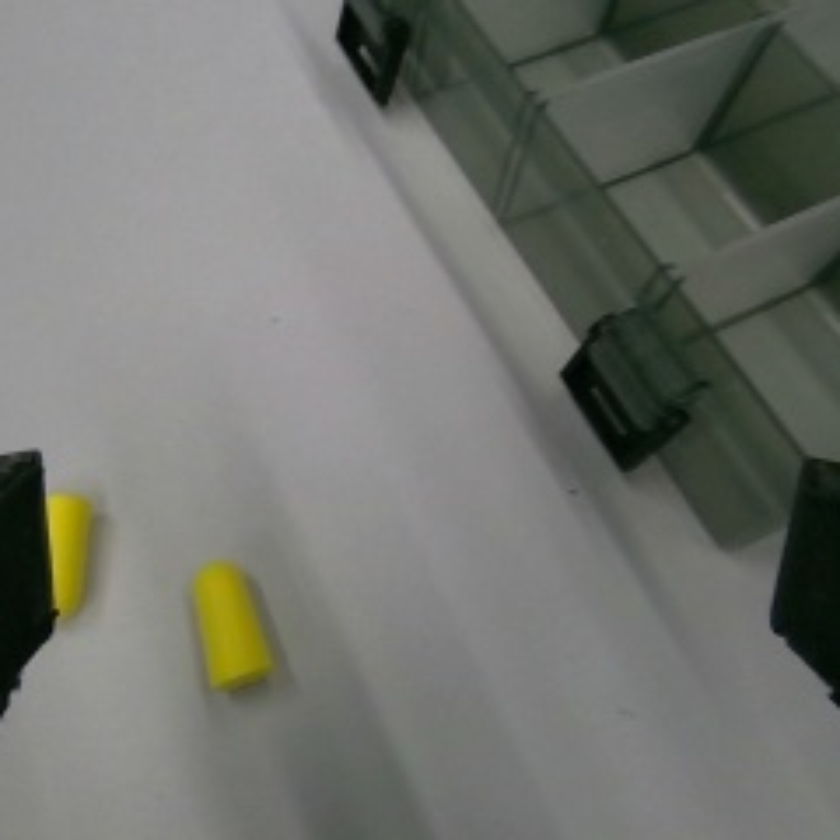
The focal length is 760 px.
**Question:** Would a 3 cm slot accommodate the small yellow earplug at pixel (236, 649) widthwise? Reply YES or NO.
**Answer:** YES.

